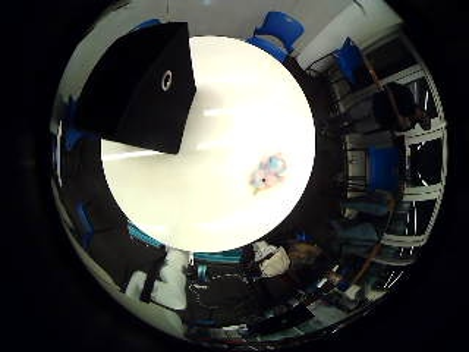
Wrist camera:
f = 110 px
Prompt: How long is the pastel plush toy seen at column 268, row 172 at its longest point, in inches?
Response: 5.5in

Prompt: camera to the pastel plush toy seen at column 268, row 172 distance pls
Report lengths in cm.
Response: 37.8cm

